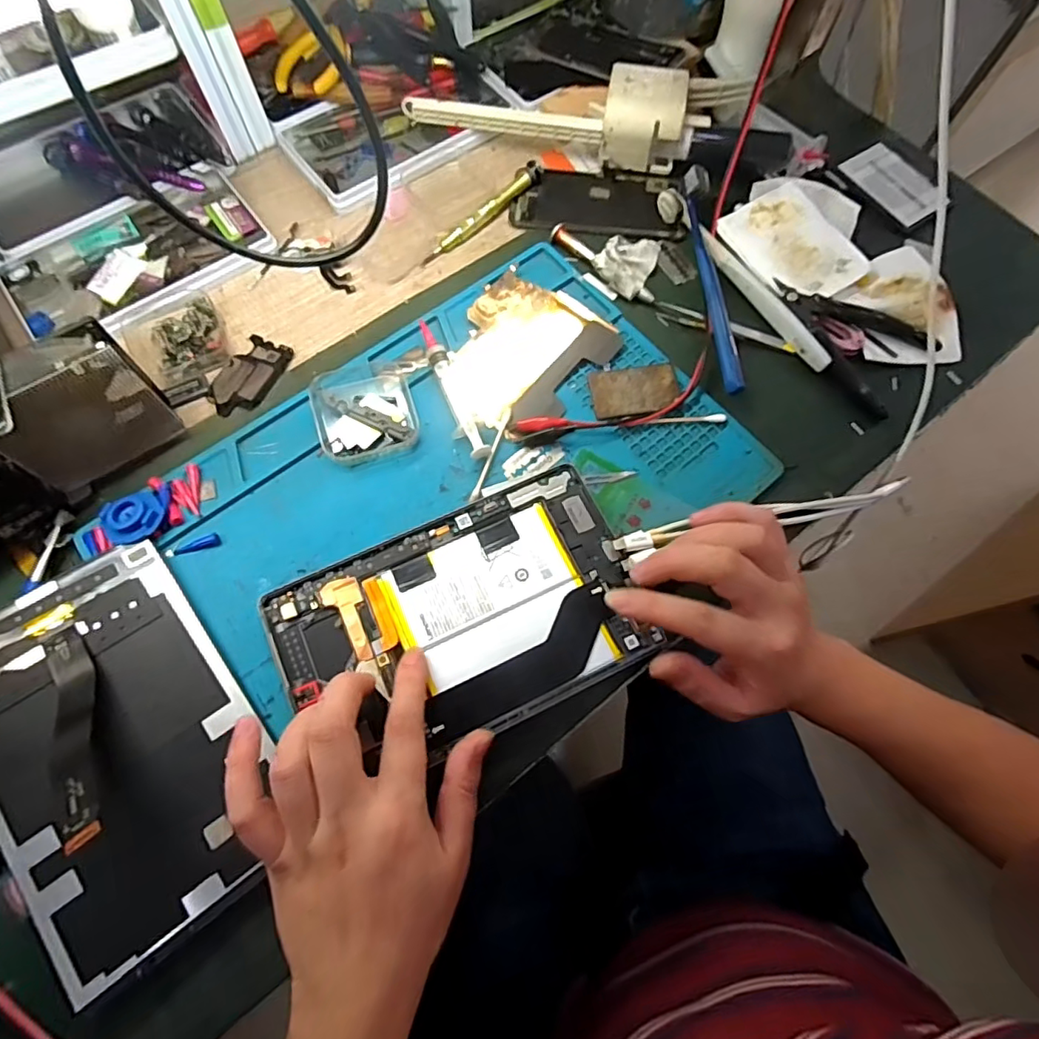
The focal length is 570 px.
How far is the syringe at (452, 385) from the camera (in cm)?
38.5
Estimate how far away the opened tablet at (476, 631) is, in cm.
33.3
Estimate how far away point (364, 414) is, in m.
0.369
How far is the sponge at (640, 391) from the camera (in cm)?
39.5
